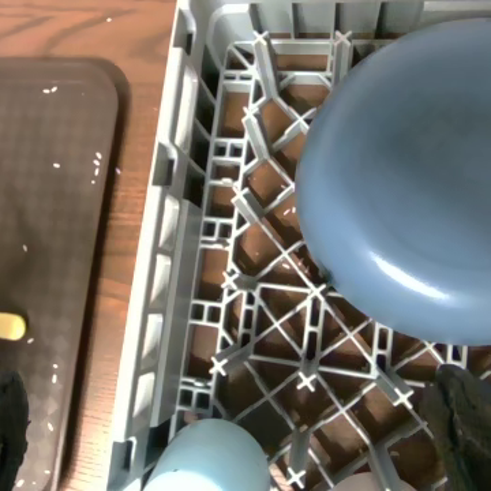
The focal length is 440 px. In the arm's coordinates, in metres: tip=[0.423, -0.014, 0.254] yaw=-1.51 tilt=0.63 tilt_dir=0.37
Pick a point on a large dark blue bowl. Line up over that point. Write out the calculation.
Large dark blue bowl: pixel (469, 164)
Spot straight below the gripper: (290, 345)
Error right in the picture: about 0.101 m
Error up in the picture: about 0.099 m
Picture right, in the arm's axes = (cos(yaw), sin(yaw)) = (cos(-1.51), sin(-1.51)) = (0.061, -0.998)
Picture up, in the arm's axes = (-sin(yaw), cos(yaw)) = (0.998, 0.061)
Move = error right * picture right + error up * picture up = 0.101 * (0.061, -0.998) + 0.099 * (0.998, 0.061) = (0.105, -0.095) m
Goal = tip + move = (0.423, -0.014) + (0.105, -0.095) = (0.528, -0.109) m
Distance to move = sqrt(0.105^2 + (-0.095)^2) = 0.142 m
Lined up already (within 0.02 m)? 0.142 >= 0.02, so no
